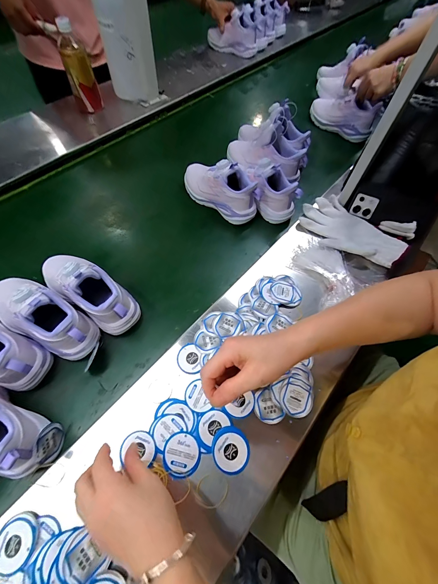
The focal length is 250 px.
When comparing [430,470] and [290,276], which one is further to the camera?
[290,276]

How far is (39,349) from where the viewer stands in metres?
0.402

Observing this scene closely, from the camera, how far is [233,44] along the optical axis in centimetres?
105.2

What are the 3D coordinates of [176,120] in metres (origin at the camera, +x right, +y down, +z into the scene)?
(-0.139, -0.555, 0.826)

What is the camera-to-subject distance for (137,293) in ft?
1.647

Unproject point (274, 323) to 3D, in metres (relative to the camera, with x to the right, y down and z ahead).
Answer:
(0.093, 0.053, 0.426)

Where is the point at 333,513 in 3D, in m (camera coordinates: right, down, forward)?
(0.160, 0.309, 0.355)

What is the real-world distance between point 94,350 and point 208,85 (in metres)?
1.002

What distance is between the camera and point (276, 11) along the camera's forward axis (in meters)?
1.182

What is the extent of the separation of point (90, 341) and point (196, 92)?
95.7 centimetres

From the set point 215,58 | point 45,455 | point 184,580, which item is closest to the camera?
point 184,580

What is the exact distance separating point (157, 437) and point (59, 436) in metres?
0.141

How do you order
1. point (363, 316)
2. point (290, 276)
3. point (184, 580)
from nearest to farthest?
point (184, 580)
point (363, 316)
point (290, 276)

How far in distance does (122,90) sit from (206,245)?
24.01 inches

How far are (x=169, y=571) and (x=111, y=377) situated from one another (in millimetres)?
264

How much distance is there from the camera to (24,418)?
343 mm

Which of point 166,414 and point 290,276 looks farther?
point 290,276

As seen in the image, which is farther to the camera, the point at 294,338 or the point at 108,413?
the point at 108,413

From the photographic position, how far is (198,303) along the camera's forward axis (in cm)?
48.8

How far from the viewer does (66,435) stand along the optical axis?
1.245 ft

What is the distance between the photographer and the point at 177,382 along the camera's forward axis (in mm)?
391

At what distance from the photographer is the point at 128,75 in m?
0.742

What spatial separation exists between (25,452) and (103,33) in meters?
0.953
